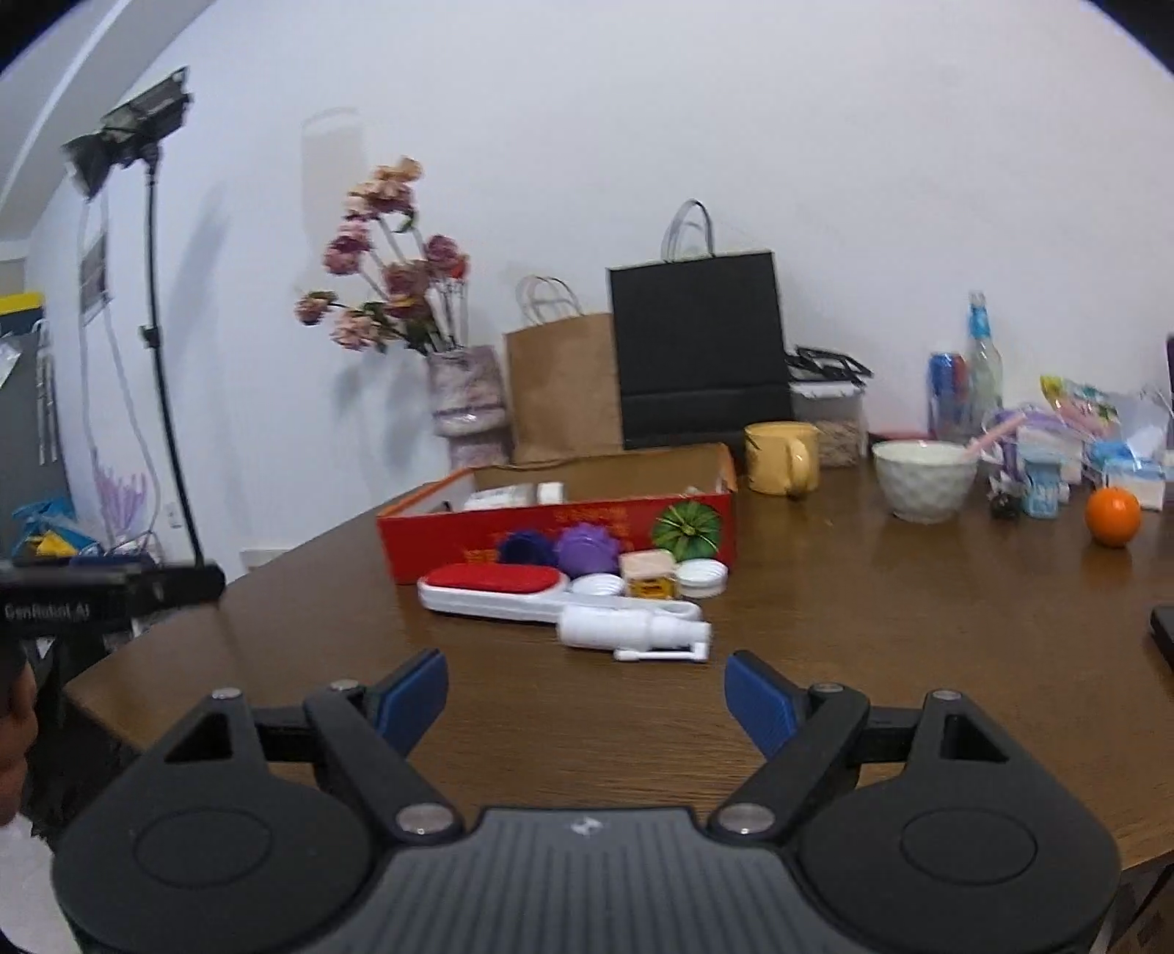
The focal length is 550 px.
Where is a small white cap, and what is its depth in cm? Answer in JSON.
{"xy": [698, 577], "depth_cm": 40.3}
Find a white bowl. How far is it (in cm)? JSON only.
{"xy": [927, 478], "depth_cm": 45.6}
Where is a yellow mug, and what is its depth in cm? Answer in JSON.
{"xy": [780, 448], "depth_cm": 62.5}
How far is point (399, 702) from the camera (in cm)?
10.2
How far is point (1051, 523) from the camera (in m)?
0.423
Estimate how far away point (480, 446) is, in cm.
91.3
